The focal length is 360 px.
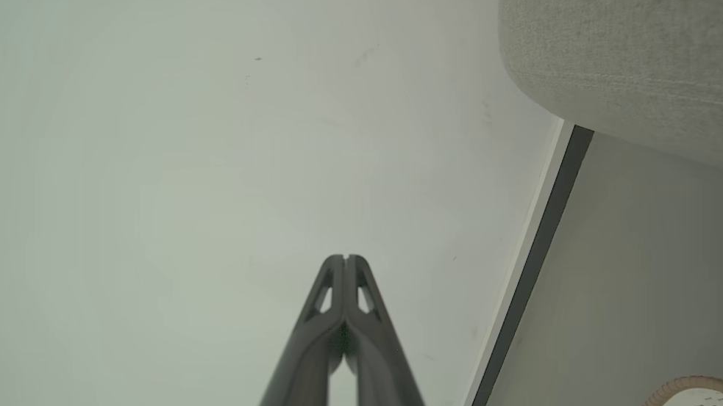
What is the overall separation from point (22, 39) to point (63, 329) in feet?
1.842

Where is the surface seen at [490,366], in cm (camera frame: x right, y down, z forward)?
(31.2, 39.5, 83.6)

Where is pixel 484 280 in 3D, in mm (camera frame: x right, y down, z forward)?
(258, 165, 756)

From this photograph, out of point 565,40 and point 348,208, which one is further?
point 348,208

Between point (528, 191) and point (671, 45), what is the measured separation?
21.35 inches

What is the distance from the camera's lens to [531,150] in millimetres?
670

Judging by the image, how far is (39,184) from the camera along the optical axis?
60.5 cm

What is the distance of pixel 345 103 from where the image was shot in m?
0.612

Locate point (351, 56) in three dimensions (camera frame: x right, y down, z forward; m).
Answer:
(-0.017, -0.228, 0.590)

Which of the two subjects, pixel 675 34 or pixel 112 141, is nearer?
pixel 675 34

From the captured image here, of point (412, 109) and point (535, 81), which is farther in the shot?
point (412, 109)

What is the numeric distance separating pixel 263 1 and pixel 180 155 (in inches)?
10.96

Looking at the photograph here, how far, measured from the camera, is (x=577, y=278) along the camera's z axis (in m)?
0.671

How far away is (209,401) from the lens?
80.7 centimetres

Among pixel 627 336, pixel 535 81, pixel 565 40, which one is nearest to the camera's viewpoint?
pixel 565 40

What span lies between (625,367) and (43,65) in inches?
40.52

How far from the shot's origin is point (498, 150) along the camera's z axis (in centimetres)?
66.4

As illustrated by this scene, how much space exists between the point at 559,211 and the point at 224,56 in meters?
0.660

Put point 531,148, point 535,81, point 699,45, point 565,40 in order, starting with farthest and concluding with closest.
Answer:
point 531,148 → point 535,81 → point 565,40 → point 699,45

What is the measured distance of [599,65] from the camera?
0.237 meters

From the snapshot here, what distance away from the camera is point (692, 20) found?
168mm

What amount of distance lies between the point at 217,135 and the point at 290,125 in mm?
124

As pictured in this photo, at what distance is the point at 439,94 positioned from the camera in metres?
0.621
